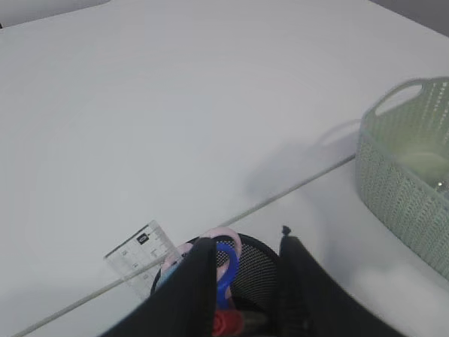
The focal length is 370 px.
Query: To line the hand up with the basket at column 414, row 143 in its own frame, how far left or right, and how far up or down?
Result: Move the gripper 7.4 in right and 2.0 in down.
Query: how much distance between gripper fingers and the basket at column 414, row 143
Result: Looks like 13.9 in.
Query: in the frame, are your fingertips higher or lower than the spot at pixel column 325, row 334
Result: In the frame, the fingertips appear higher than the spot at pixel column 325, row 334.
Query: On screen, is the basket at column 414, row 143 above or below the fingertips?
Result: In the photo, the basket at column 414, row 143 is above the fingertips.
